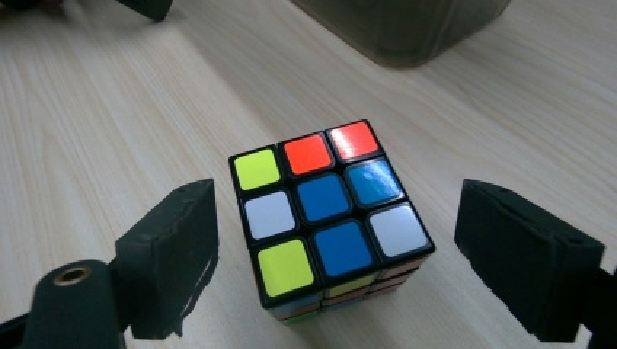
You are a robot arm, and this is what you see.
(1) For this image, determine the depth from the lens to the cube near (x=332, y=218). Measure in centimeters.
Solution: Roughly 10.3 cm.
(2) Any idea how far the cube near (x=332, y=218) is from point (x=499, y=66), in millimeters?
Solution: Approximately 187 mm.
